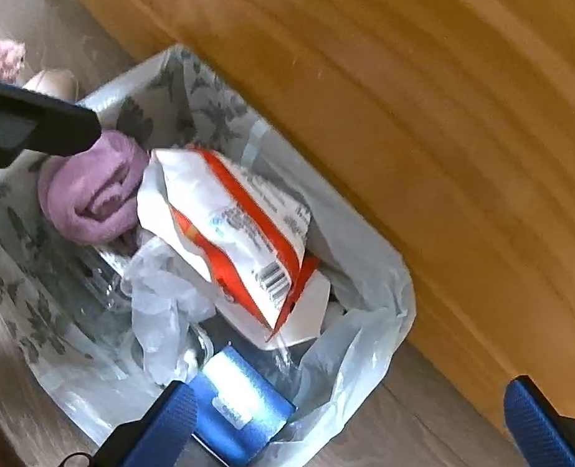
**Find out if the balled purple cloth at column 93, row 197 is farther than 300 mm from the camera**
no

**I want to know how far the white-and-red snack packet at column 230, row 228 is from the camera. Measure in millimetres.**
The white-and-red snack packet at column 230, row 228 sits about 190 mm away.

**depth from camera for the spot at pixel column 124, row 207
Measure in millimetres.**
Maybe 213 mm.

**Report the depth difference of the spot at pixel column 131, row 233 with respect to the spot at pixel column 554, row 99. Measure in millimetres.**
by 134 mm

